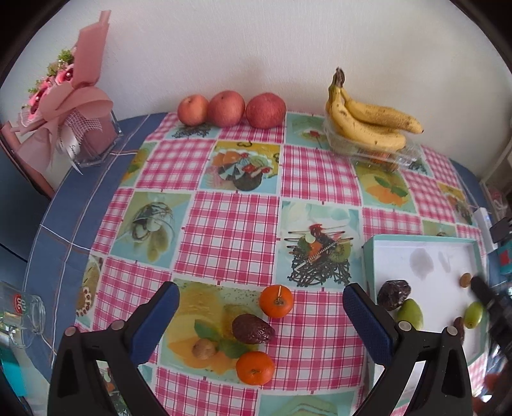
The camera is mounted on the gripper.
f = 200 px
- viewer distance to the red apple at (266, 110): 30.5 centimetres
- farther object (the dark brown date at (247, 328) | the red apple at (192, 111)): The red apple
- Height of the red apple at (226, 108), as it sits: 6.1 centimetres
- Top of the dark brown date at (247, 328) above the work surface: 2.7 centimetres
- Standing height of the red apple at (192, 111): 5.2 centimetres
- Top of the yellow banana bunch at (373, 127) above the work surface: 10.1 centimetres
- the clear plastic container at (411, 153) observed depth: 25.2 centimetres
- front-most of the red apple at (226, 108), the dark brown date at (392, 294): The dark brown date
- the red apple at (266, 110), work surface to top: 5.5 centimetres
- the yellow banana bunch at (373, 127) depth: 27.3 centimetres
